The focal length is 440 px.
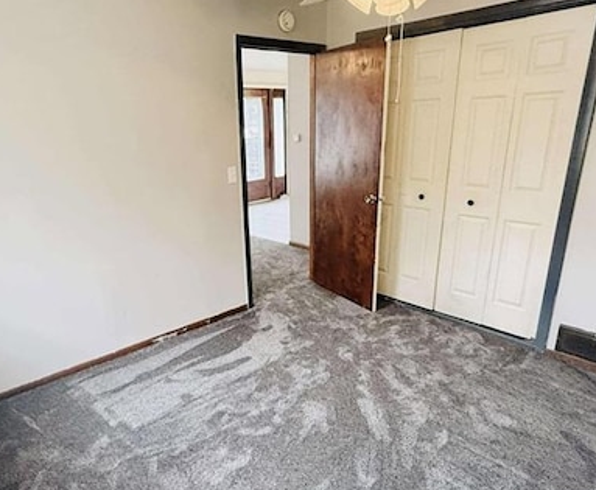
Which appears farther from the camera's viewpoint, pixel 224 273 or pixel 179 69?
pixel 224 273

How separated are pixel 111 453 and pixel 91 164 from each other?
1555 millimetres

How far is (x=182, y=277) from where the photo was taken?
3046 mm

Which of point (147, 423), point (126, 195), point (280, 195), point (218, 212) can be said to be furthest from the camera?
point (280, 195)

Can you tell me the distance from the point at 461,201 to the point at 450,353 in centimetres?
104

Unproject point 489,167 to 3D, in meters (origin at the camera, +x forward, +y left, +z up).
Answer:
(3.01, -1.20, 0.49)

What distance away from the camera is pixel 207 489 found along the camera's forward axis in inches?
68.8

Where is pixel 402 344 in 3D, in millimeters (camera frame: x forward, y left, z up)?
(2992, -675, -672)

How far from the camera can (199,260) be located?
3.13 meters

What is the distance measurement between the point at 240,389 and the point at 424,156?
209cm

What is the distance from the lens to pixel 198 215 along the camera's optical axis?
3054 millimetres

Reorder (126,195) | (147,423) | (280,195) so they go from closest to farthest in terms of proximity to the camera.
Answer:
(147,423) < (126,195) < (280,195)

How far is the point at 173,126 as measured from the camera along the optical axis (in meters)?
2.78

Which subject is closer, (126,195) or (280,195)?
(126,195)

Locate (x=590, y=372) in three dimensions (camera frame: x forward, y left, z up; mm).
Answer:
(2719, -1678, -753)

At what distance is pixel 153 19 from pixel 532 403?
9.80 ft

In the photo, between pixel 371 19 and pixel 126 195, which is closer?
pixel 126 195

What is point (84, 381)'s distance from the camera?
2463 millimetres

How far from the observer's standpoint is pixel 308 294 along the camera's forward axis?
150 inches

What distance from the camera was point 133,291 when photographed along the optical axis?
277 cm

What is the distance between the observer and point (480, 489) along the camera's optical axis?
1816 mm

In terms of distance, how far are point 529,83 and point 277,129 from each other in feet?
18.4

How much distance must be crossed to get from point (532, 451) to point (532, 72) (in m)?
2.06
